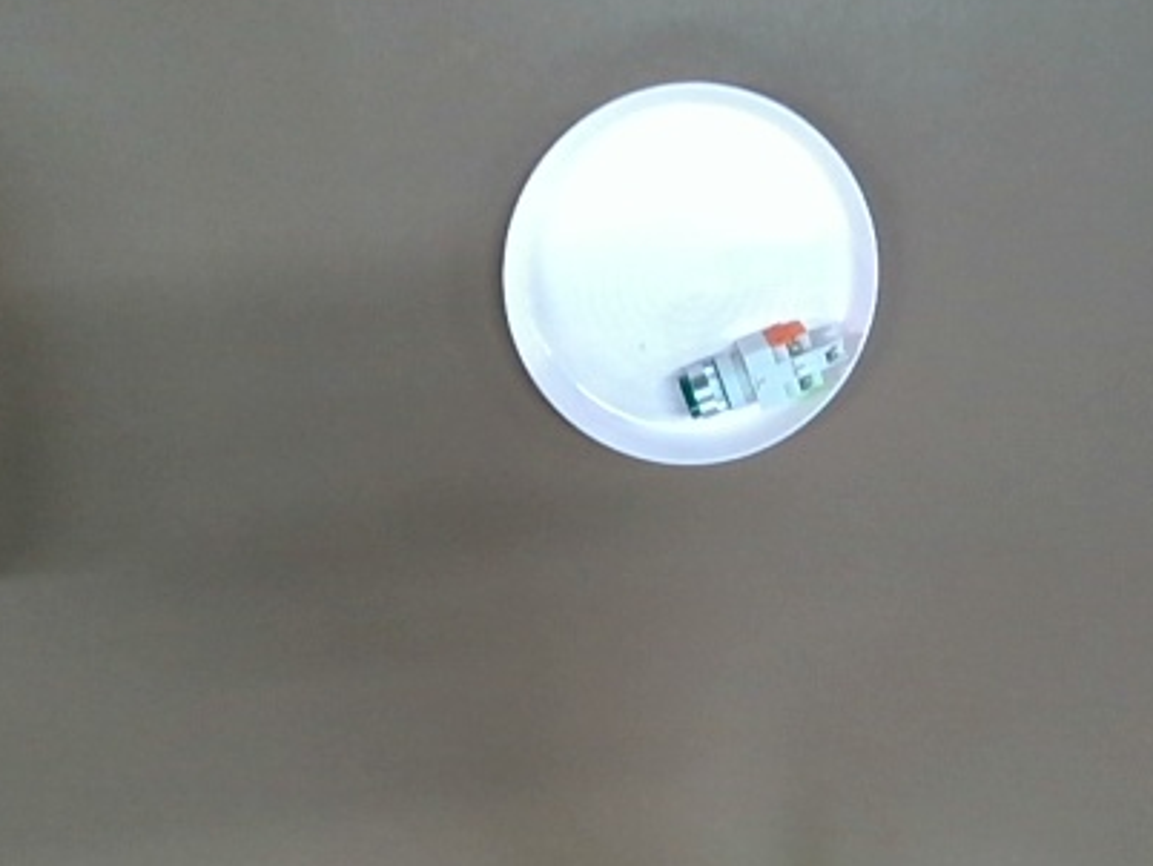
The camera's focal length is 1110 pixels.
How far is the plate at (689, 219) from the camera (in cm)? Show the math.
Real size ≈ 18.4 cm
Opposite edges: (691, 84), (691, 463)
Size in the image = 463 − 84 = 379 px
Depth = focal length × real size / size in the image = 1110 × 18.4 / 379 = 53.9 cm
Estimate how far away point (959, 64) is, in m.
0.528
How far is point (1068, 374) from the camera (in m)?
0.589
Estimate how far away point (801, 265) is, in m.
0.558
